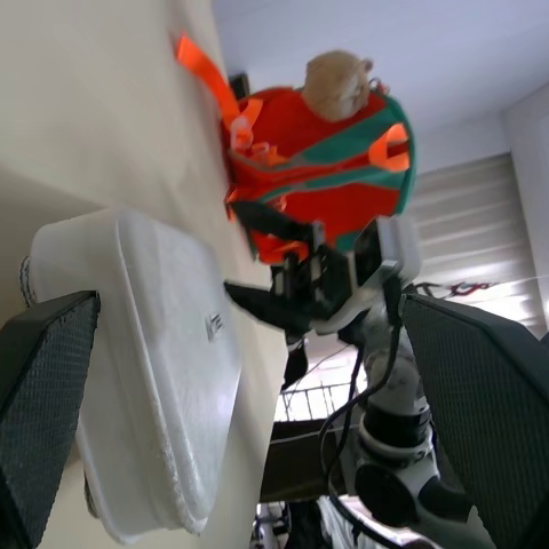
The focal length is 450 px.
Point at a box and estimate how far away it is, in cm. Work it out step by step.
Location: (161, 378)
Opposite edges: (98, 212), (204, 528)
Size in the image = sqrt((204 - 98)^2 + (528 - 212)^2) = 333 px
True size ≈ 8.4 cm
Depth = focal length * true size / size in the image = 450 * 8.4 / 333 = 11.4 cm
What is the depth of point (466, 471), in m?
0.075
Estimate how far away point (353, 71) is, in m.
0.499
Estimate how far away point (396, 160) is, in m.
0.519
